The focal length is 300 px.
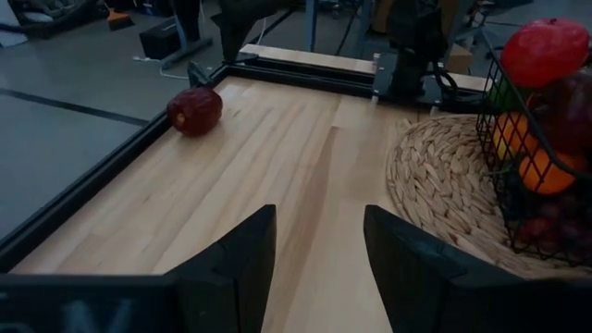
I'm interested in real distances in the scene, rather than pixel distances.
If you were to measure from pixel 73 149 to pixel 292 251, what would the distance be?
79.27 inches

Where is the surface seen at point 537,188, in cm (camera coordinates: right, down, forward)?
(22.2, 1.8, 27.5)

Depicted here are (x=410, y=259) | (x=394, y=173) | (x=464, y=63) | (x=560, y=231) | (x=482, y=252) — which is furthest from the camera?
(x=464, y=63)

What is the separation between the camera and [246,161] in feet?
1.413

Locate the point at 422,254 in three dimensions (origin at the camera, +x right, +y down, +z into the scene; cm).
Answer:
(2.9, 2.0, 6.9)

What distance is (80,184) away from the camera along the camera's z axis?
0.364 m

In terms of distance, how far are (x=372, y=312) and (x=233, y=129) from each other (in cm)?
34.0

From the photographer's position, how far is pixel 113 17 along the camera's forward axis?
3384mm

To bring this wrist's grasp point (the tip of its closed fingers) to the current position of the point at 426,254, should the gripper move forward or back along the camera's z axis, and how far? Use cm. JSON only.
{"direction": "back", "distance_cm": 4.1}

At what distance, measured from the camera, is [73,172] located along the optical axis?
1651 mm

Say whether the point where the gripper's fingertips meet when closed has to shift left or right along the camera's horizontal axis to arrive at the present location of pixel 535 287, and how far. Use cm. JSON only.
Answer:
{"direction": "right", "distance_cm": 2.2}

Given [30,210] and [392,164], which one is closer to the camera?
[392,164]

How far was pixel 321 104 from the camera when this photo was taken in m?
0.555

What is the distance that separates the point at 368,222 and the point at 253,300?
48mm

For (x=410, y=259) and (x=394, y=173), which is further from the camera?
(x=394, y=173)

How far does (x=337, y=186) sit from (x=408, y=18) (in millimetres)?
290

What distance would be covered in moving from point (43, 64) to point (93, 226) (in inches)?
128.51

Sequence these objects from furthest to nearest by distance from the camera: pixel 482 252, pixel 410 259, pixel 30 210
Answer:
pixel 30 210 > pixel 482 252 > pixel 410 259

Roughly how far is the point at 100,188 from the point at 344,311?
33.0cm

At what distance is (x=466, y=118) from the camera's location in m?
0.503

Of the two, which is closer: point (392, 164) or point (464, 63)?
point (392, 164)

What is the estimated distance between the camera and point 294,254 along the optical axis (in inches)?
12.55

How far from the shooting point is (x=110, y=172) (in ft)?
1.284

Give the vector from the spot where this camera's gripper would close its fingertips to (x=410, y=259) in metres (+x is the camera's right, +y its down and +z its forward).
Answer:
(0.017, 0.003, -0.037)

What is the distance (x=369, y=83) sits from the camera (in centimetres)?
60.4

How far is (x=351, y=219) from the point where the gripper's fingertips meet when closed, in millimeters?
256

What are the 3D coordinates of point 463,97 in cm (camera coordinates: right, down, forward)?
(30.6, -13.2, 54.9)
